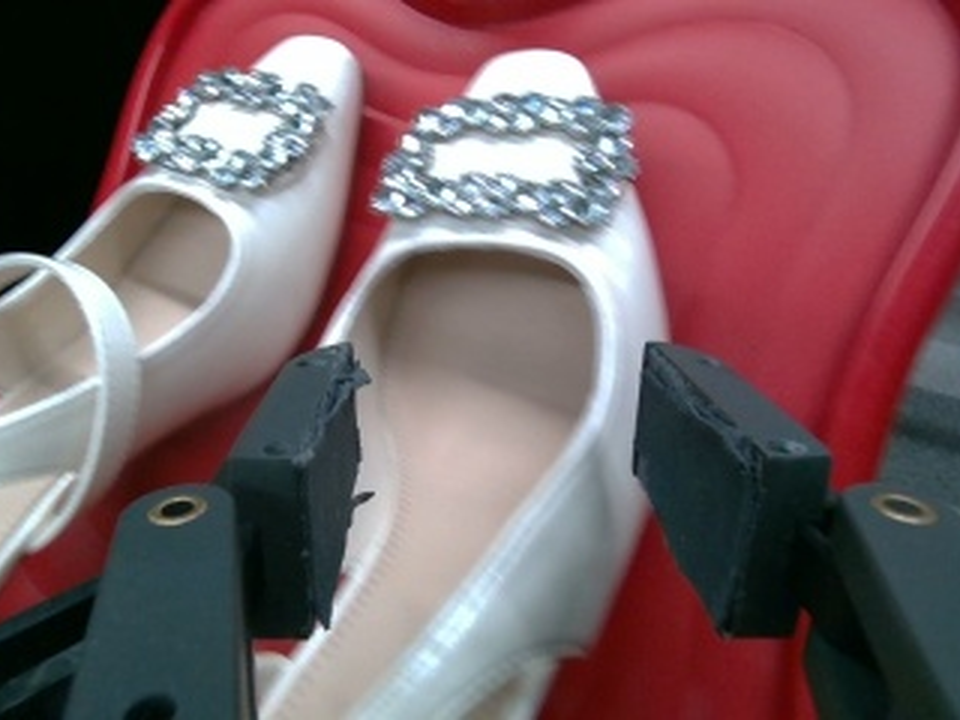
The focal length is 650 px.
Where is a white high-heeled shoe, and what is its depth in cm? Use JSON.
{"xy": [193, 265], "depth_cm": 20.8}
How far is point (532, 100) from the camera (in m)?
0.17
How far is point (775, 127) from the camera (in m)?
0.17
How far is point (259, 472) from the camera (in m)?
0.07
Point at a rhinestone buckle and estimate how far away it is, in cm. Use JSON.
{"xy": [169, 148], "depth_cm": 18.4}
